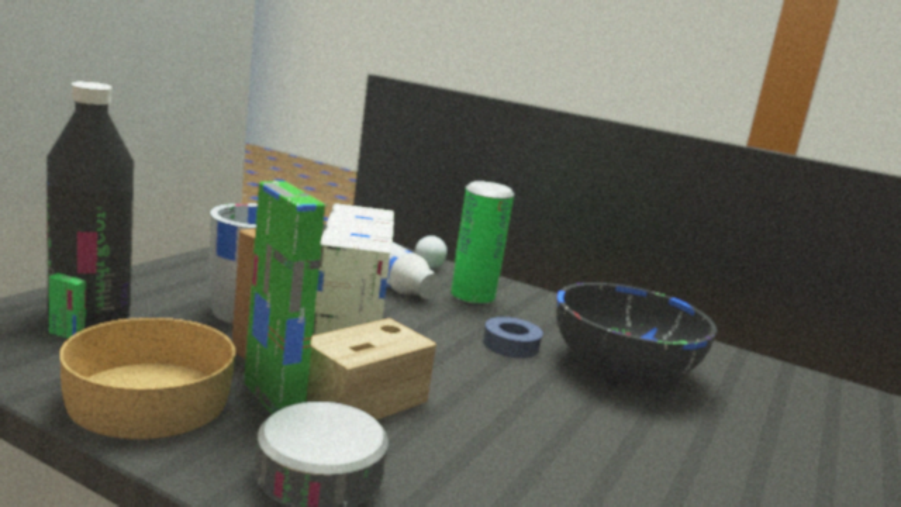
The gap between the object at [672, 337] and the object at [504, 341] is 0.7 inches.
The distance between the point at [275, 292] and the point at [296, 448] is 5.1 inches.
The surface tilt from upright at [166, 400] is 1 degree.
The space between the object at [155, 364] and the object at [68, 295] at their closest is 2.4 inches.
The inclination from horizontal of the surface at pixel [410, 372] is 90 degrees.
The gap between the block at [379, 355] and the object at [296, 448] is 0.7 inches.
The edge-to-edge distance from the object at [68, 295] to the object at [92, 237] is 0.3 inches.
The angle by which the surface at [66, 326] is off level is 90 degrees.
